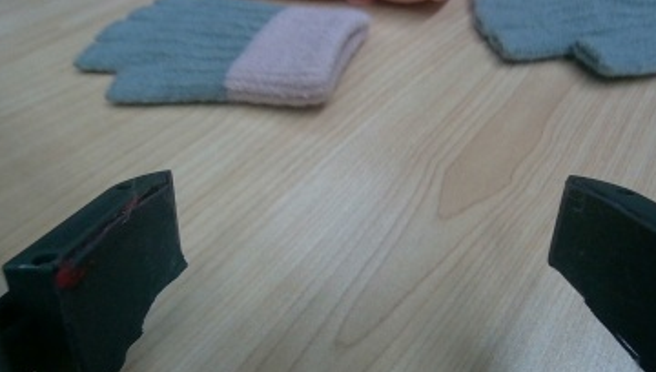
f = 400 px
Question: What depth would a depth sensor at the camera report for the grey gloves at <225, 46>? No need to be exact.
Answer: 215 millimeters.

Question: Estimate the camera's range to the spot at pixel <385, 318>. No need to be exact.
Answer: 123 millimeters.

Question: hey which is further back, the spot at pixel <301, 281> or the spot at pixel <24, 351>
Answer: The spot at pixel <301, 281>.

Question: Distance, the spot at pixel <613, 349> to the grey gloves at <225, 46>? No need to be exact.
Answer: 211 millimeters.

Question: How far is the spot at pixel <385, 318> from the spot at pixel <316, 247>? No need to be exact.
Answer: 34 millimeters.

